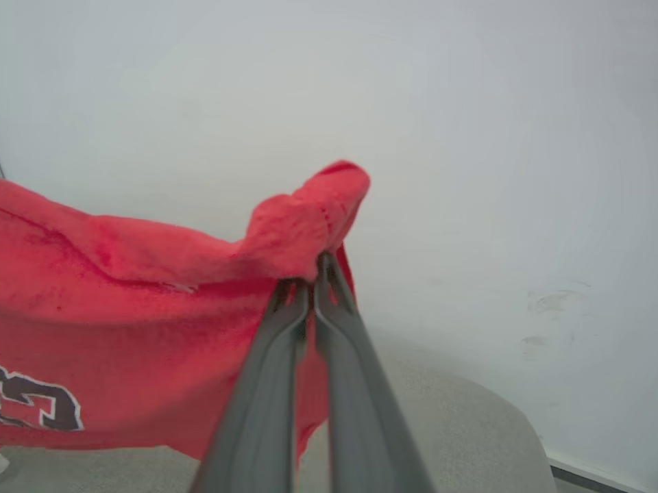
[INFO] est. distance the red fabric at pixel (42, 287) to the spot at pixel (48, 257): 1.1 centimeters
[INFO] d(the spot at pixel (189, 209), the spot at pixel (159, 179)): 9.0 centimeters
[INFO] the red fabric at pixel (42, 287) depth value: 10.8 centimeters
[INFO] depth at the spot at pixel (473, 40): 47.1 centimeters
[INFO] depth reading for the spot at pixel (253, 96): 57.5 centimeters
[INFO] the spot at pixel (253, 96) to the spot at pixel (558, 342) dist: 73.5 centimeters
